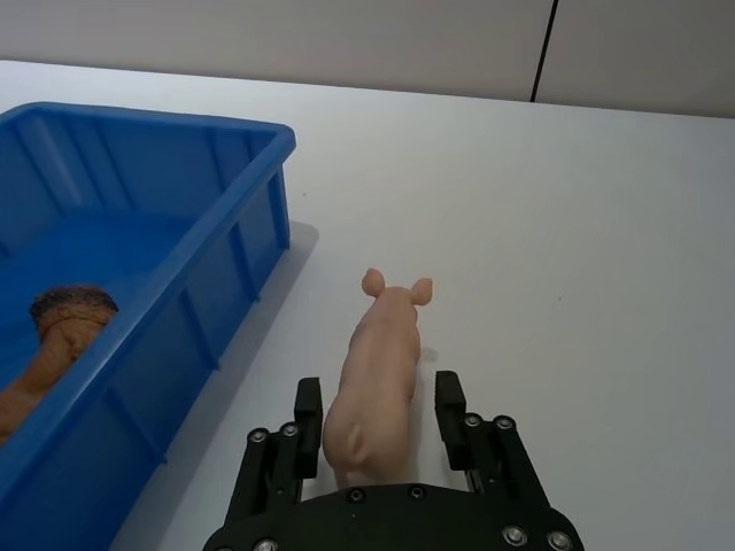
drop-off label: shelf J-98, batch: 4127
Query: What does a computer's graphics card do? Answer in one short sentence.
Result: It produces the images that are shown on the screen.
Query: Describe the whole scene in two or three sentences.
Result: A black gripper reaches over a white surface, with a pink toy pig between its two fingers. To the left is a blue plastic bin holding a brownish-orange object with a dark, rough end. A pale wall or panel with a thin dark line runs along the back.
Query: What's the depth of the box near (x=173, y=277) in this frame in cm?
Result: 16.3 cm
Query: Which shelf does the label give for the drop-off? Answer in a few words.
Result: Shelf J-98
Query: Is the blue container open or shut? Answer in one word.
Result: Open
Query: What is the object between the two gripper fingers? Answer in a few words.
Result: A pink toy pig
